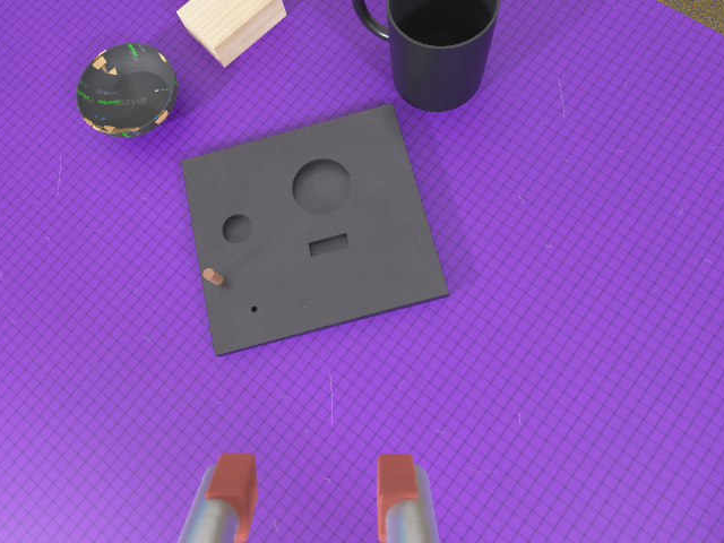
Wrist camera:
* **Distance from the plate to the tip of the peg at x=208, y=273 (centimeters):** 2.0 cm
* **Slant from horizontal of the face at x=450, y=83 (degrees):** 89 deg
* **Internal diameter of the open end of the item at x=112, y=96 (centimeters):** 8.3 cm
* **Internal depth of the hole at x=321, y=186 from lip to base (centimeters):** 0.9 cm
